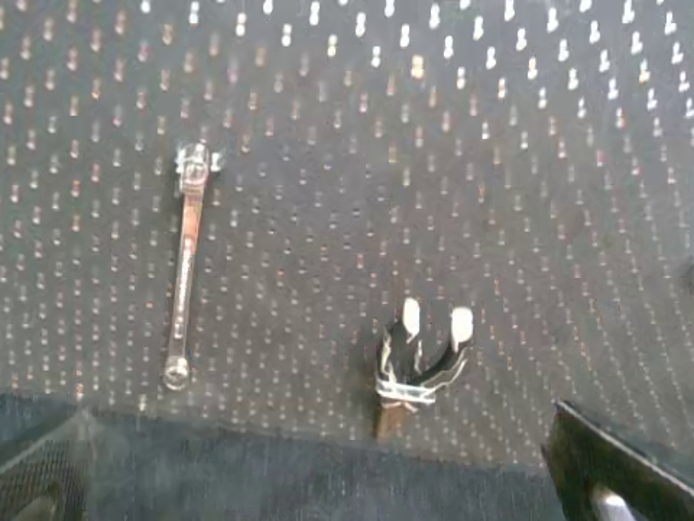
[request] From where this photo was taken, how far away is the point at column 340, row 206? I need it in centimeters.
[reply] 30.4 cm
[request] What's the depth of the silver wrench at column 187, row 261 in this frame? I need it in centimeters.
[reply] 31.6 cm
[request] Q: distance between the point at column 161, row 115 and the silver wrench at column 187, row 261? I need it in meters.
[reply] 0.099 m
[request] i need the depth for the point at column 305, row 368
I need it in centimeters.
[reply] 37.5 cm
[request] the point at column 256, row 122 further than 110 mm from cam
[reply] yes
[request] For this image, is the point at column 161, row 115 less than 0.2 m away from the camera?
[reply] no
